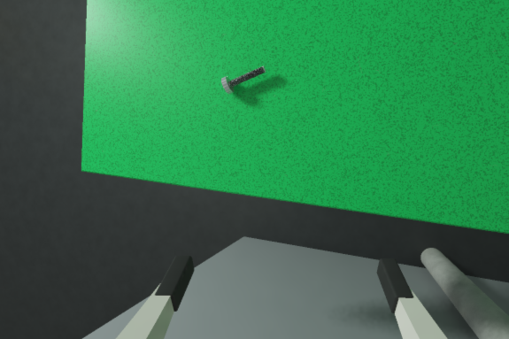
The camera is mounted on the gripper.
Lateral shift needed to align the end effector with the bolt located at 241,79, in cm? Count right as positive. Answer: -7
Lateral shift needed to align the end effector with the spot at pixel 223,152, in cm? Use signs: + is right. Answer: -10
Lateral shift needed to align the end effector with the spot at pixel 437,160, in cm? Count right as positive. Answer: +20
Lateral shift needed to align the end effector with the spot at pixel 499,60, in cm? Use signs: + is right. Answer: +27
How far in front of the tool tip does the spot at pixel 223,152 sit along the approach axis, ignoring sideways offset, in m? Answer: 0.32
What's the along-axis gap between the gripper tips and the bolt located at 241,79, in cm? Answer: 34
